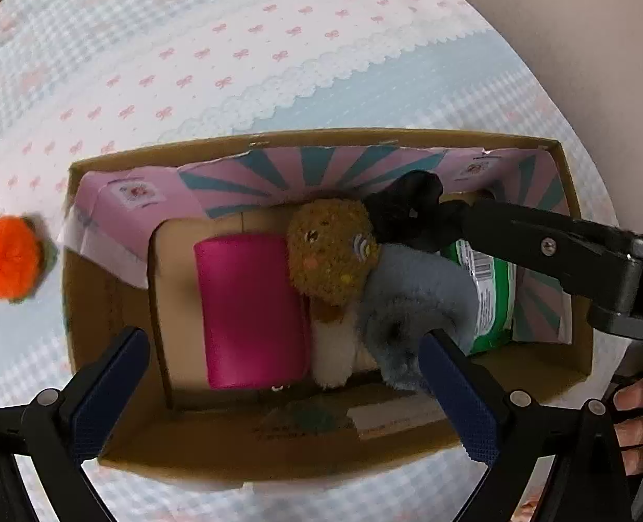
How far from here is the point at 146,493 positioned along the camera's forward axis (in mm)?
194

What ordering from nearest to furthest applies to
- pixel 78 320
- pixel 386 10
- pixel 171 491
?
pixel 78 320
pixel 171 491
pixel 386 10

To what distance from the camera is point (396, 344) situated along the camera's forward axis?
0.18m

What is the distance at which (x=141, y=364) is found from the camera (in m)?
0.10

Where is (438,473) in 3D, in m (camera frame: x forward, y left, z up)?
(0.232, -0.113, -0.195)

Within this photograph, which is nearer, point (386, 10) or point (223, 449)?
point (223, 449)

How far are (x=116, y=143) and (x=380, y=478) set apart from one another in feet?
1.21

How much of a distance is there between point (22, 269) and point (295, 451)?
255mm

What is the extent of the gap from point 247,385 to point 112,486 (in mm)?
190

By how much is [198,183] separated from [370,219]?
0.341ft

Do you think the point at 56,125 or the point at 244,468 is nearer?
the point at 244,468

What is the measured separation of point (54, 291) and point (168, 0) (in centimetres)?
33.2

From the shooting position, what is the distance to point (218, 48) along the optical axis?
23.9 centimetres

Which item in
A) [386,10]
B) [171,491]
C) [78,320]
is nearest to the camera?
[78,320]

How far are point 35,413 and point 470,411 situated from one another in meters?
0.12

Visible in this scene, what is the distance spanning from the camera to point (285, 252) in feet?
0.64

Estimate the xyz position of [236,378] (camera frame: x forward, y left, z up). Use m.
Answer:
(0.180, 0.050, -0.072)

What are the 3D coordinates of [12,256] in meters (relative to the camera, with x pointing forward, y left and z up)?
(0.172, 0.253, -0.001)

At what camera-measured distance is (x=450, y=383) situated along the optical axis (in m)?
0.09

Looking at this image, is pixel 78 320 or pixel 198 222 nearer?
pixel 78 320

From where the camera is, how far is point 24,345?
0.19 metres

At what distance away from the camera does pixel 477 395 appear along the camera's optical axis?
78 millimetres

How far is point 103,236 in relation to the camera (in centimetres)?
16.4
